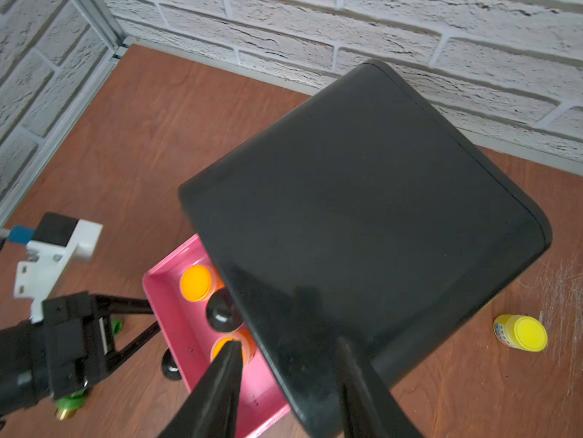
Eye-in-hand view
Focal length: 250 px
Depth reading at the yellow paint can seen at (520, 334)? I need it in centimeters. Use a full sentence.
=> The camera's distance to the yellow paint can seen at (520, 334) comes out to 26.9 centimeters.
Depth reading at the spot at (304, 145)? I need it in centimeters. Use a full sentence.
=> The camera's distance to the spot at (304, 145) comes out to 18.5 centimeters.
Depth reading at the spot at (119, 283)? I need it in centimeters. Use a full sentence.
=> The camera's distance to the spot at (119, 283) comes out to 34.8 centimeters.
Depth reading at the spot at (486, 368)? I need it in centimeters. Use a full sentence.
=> The camera's distance to the spot at (486, 368) comes out to 29.1 centimeters.
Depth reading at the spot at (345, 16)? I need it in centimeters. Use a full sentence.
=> The camera's distance to the spot at (345, 16) comes out to 32.0 centimeters.
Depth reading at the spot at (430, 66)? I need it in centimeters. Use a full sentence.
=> The camera's distance to the spot at (430, 66) comes out to 33.0 centimeters.
